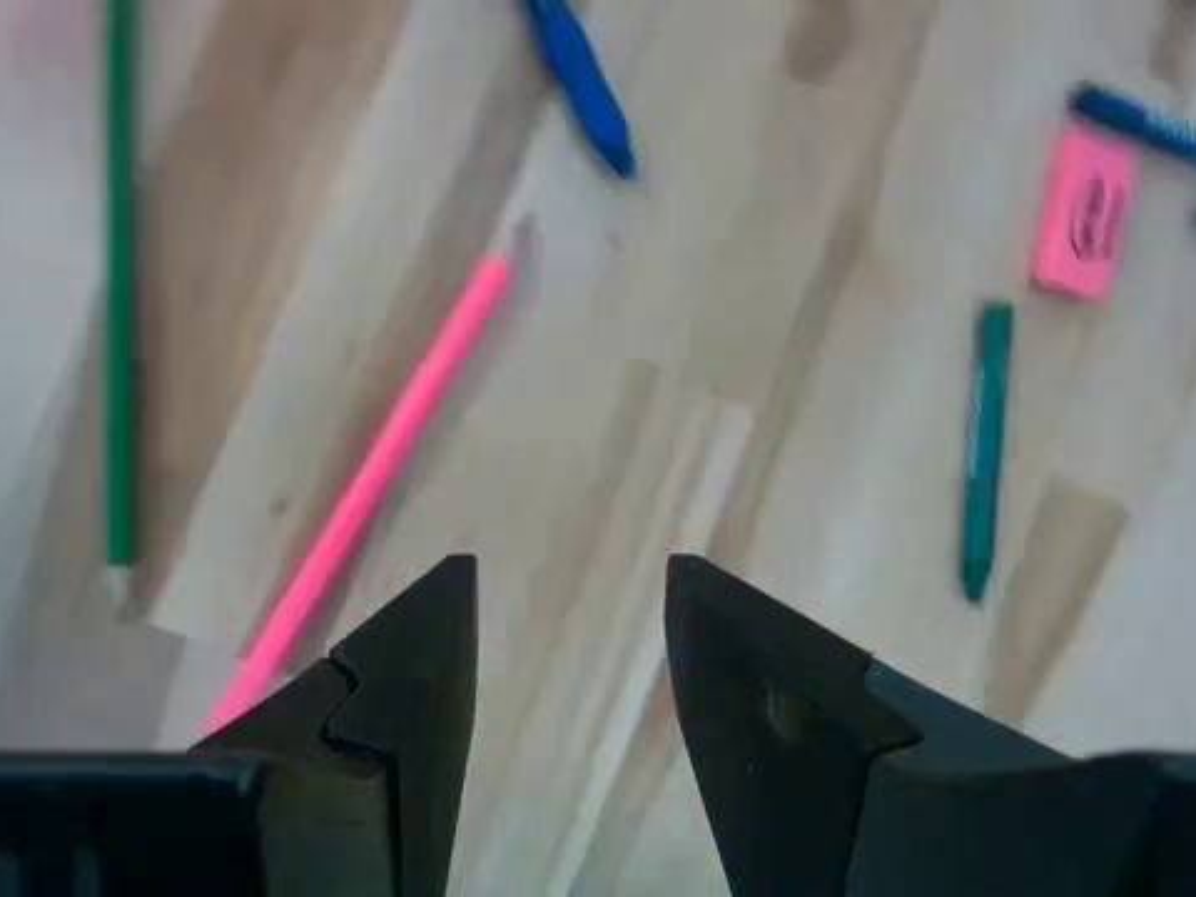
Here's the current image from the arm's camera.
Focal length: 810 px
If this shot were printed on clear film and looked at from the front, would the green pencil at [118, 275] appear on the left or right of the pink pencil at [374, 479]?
left

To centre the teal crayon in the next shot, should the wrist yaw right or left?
right

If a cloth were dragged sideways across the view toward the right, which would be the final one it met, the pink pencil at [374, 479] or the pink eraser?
the pink eraser

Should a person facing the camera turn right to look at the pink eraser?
no

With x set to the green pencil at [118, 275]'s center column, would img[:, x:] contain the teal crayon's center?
yes

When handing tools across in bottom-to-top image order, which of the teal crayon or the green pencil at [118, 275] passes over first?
the teal crayon

